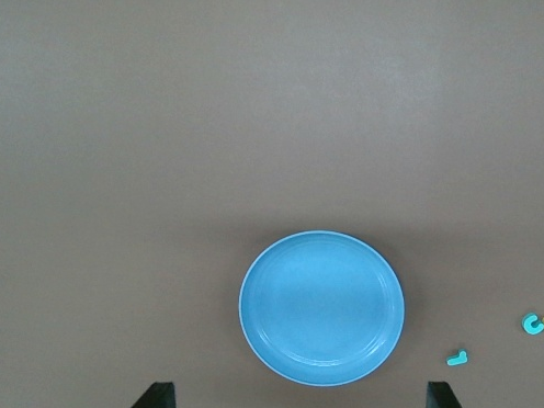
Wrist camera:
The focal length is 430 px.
[INFO] the blue plate located at (321, 297) z-depth: 52 centimetres.
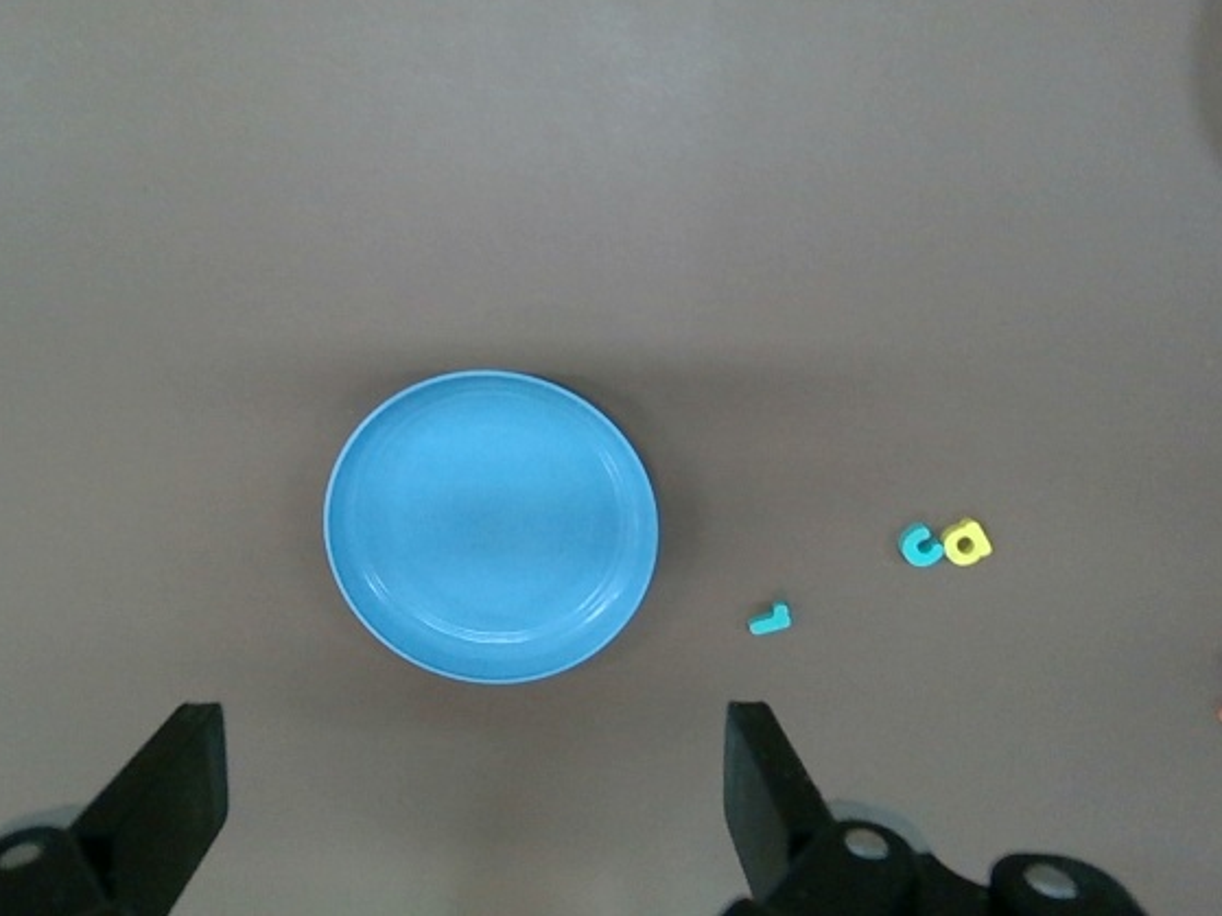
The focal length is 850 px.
[INFO] the blue plate located at (488, 501) z-depth: 52 centimetres.
